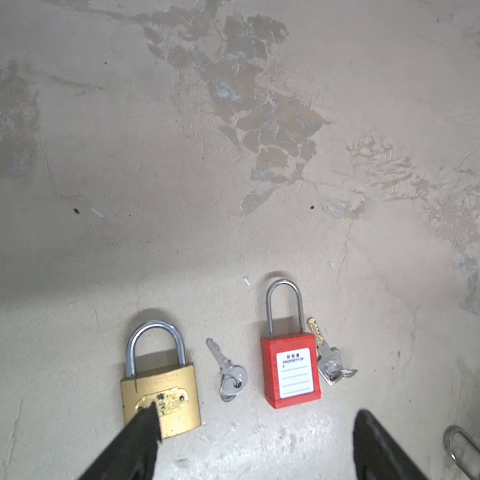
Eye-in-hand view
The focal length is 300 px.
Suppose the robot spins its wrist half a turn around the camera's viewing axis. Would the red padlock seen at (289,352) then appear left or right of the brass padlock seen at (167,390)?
left
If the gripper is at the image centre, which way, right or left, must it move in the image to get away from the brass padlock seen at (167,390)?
right
